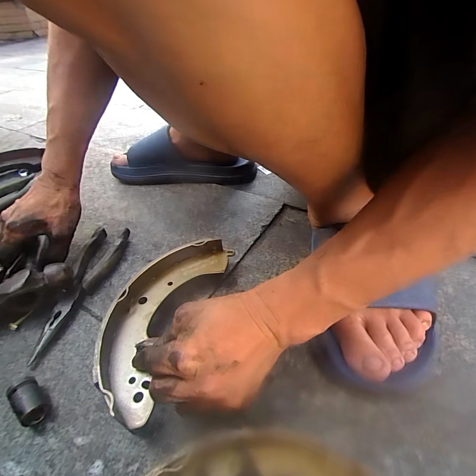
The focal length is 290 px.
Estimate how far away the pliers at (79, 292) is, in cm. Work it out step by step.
Opposite edges: (129, 236), (28, 362)
Real size across the view ≈ 20.6 cm
Size in pixels = √((129 − 28)² + (362 − 236)²) = 161 px
Depth = focal length × real size / size in pixels = 290 × 20.6 / 161 = 37.1 cm
